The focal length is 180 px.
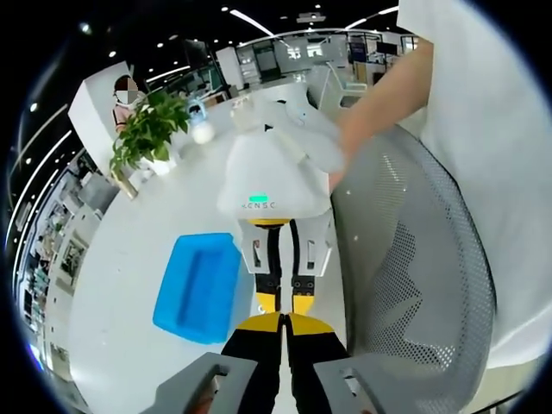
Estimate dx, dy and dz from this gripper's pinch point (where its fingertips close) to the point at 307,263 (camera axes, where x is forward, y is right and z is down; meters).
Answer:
(0.048, 0.016, -0.023)

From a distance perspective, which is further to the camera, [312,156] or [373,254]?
[373,254]

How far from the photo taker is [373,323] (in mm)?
198

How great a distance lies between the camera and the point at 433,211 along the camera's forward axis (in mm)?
160

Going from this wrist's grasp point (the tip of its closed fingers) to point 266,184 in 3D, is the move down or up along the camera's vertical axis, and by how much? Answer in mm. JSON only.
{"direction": "up", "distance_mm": 79}

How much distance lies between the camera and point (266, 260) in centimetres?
17.2

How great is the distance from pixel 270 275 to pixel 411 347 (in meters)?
0.178

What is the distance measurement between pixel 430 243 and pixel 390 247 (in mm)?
70

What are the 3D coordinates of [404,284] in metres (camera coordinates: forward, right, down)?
(0.183, 0.148, 0.074)

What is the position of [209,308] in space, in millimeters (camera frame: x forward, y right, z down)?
(255, -126, 137)

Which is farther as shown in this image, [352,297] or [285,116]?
[352,297]

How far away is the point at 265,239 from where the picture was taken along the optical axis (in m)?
0.168

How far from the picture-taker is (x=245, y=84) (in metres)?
4.273

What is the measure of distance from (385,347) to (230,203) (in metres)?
0.229

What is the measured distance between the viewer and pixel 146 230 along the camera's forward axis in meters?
0.428

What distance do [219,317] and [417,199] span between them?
0.304m

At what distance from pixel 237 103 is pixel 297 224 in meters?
0.589

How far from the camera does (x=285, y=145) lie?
88 mm

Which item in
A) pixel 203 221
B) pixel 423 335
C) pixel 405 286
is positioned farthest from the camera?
pixel 203 221

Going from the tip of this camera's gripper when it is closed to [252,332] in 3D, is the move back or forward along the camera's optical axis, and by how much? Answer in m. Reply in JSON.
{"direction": "back", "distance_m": 0.040}

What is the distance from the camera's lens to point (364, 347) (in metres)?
0.184

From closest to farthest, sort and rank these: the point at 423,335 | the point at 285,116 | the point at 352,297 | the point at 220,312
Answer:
the point at 285,116 < the point at 423,335 < the point at 220,312 < the point at 352,297

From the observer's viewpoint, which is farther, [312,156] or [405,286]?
[405,286]

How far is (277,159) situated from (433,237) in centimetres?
19.2

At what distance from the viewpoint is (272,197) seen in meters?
0.092

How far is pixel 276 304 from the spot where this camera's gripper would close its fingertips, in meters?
0.070

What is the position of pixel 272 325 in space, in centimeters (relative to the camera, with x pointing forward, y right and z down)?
(8.6, -0.7, 5.4)
